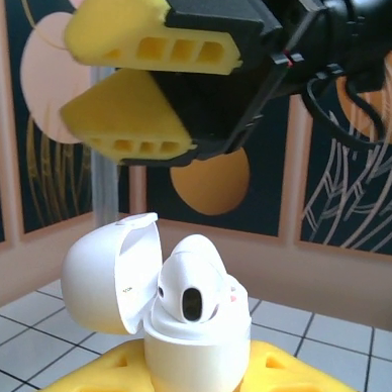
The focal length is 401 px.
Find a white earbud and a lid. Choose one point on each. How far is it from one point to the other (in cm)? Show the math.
White earbud: pixel (191, 285), depth ≈ 7.0 cm
Lid: pixel (109, 281), depth ≈ 7.3 cm
Difference in the image plane ≈ 1.5 cm
Depth difference = 7.3 − 7.0 = 0.3 cm
Total distance = √(difference in the image plane² + depth difference²) = √(1.5² + 0.3²) = 1.5 cm
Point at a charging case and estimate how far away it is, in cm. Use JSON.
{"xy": [193, 378], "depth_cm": 7.0}
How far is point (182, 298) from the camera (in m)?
0.07
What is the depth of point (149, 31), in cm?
13.5
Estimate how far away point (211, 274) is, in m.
0.07
